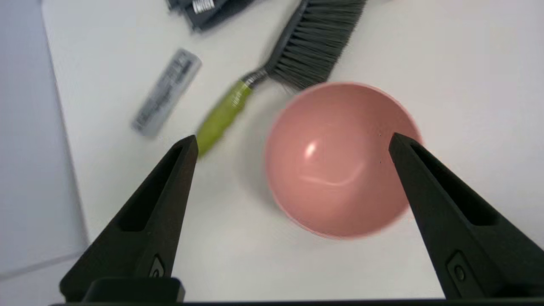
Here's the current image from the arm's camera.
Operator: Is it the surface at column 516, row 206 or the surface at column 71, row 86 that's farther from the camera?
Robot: surface at column 71, row 86
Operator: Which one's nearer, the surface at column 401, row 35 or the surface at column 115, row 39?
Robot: surface at column 401, row 35
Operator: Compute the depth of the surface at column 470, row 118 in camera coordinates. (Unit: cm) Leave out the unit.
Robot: 31.4
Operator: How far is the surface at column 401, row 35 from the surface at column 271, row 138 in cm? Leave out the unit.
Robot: 21.4
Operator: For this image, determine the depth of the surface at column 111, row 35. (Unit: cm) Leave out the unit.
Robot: 39.4
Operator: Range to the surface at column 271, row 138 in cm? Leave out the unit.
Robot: 28.1
